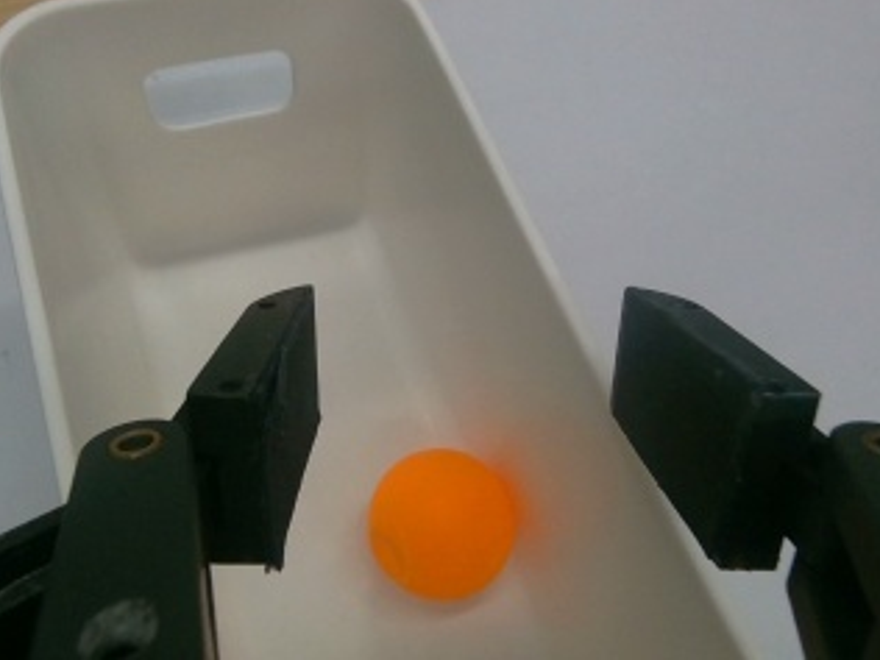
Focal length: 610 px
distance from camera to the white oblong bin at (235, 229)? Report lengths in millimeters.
It's roughly 213 millimeters from the lens.
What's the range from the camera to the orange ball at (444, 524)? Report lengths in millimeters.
Looks like 175 millimeters.
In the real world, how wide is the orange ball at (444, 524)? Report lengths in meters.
I'd estimate 0.044 meters.
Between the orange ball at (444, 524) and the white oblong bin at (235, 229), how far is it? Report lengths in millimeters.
Looks like 122 millimeters.
